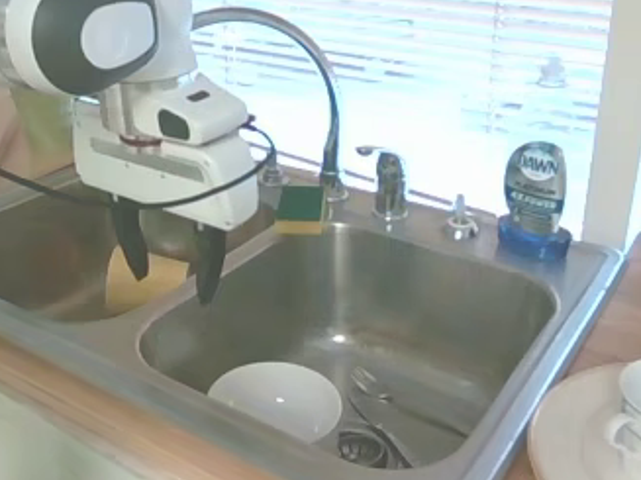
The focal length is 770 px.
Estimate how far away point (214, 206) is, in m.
0.642
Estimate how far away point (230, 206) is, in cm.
63.4
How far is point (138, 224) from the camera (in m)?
0.748
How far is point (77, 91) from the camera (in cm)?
54.3
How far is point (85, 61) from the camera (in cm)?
53.0
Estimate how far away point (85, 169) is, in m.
0.735
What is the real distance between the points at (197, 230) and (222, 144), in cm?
9.0
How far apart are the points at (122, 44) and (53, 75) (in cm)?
5.5
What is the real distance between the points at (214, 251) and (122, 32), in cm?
22.8
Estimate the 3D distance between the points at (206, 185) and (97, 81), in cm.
13.6
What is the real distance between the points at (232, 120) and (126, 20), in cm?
12.3
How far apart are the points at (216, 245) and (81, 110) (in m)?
0.185
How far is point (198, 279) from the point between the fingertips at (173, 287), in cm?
5.8
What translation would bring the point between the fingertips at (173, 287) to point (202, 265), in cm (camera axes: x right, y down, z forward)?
3.6, -2.5, -5.8
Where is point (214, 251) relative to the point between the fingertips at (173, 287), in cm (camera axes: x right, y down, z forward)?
4.6, -3.7, -5.4
